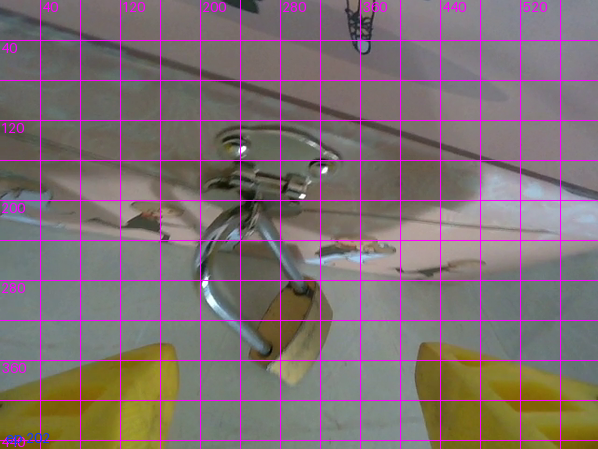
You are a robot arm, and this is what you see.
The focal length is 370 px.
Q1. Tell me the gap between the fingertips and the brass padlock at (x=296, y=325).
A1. 1.5 centimetres

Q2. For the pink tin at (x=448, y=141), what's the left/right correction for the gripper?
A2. right: 2.8 centimetres

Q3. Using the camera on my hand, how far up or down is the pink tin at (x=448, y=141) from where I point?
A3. up: 5.7 centimetres

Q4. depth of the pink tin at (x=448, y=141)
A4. 6.7 centimetres

